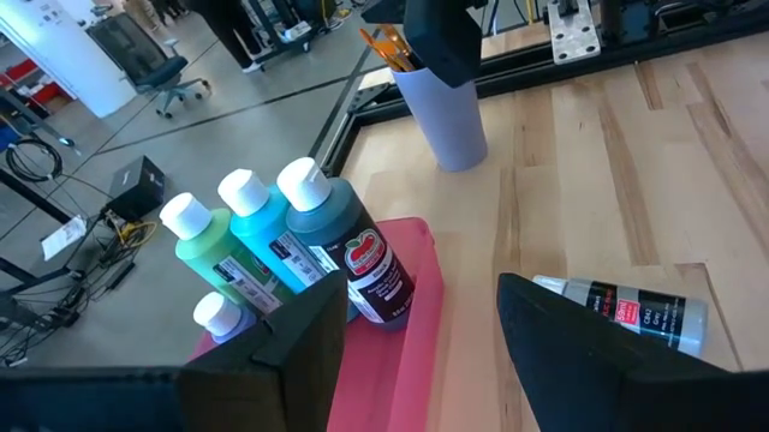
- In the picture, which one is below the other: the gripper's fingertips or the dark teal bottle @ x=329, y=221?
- the gripper's fingertips
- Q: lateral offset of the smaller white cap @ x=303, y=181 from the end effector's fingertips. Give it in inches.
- left: 2.4 in
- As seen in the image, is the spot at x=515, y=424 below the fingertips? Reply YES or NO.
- YES
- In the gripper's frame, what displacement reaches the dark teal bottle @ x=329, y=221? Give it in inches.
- left: 1.8 in, down: 1.1 in and forward: 5.2 in
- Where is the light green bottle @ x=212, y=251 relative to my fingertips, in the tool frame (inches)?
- left: 5.4 in, down: 2.4 in and forward: 6.2 in
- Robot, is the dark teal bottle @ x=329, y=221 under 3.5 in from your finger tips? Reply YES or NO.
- NO
